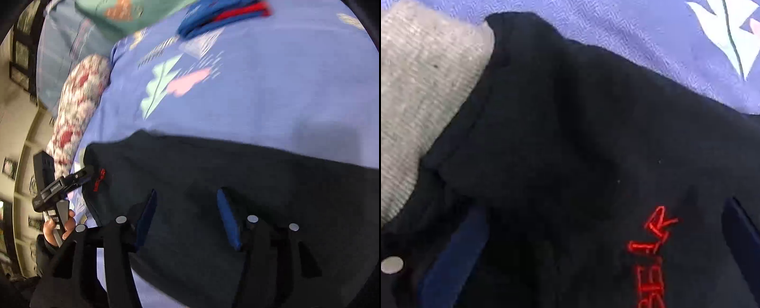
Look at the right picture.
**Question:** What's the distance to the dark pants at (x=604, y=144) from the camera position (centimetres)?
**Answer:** 12.2 centimetres from the camera.

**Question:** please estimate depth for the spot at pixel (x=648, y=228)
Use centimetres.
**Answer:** About 12.8 centimetres from the camera.

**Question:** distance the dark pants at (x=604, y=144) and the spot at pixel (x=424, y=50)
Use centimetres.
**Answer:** Roughly 7.1 centimetres.

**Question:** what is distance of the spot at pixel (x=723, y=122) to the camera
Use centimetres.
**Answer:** It's roughly 14.8 centimetres from the lens.

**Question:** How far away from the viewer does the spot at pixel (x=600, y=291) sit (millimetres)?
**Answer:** It's about 117 millimetres away.

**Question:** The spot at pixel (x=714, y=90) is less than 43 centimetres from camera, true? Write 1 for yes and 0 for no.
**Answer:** 1

